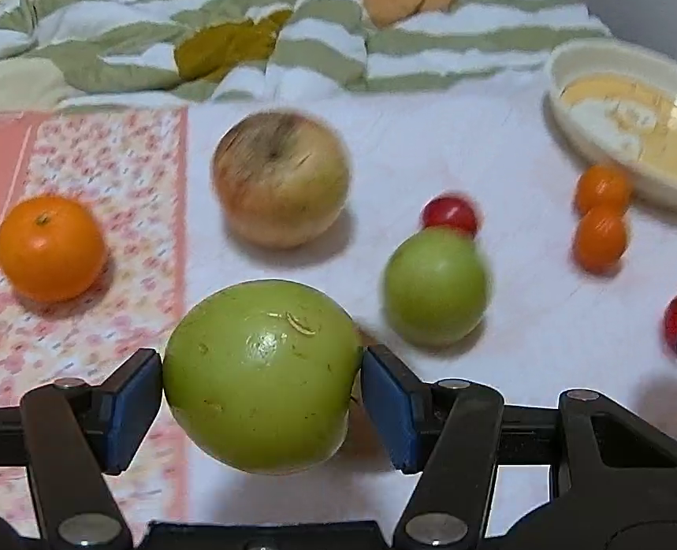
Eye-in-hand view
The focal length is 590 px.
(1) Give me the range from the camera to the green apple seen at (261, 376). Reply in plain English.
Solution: I'd say 0.131 m.
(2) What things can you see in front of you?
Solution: I can see green, orange, red and yellowish round fruits, a pale dish, a patterned cloth and some crumpled fabric.
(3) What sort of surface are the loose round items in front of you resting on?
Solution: They rest on a flat surface with a plain whitish covering and a pinkish patterned section on the left.
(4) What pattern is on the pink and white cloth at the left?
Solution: A small floral print
